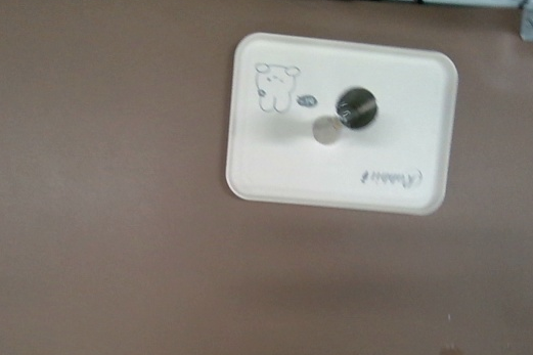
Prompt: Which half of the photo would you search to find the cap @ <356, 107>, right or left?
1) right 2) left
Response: 1

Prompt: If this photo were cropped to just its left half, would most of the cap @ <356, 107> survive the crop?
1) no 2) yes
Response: 1

